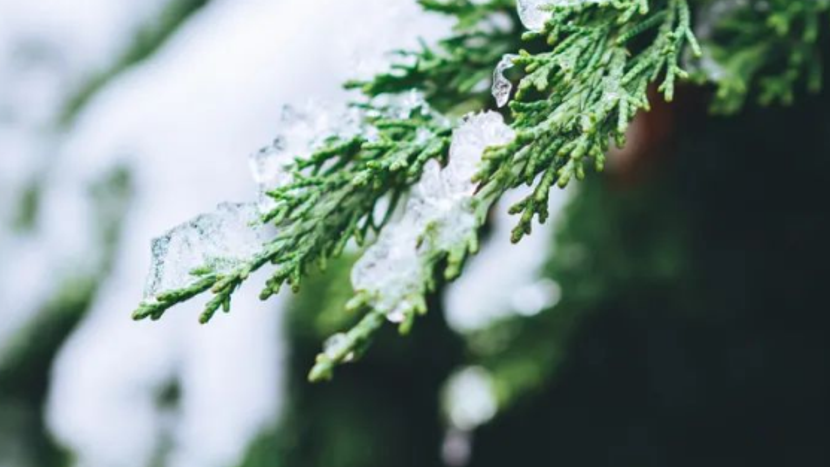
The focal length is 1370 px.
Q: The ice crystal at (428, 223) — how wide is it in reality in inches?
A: roughly 0.4 in
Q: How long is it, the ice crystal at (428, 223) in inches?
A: roughly 1.4 in
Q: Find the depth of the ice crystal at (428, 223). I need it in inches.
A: roughly 8.2 in
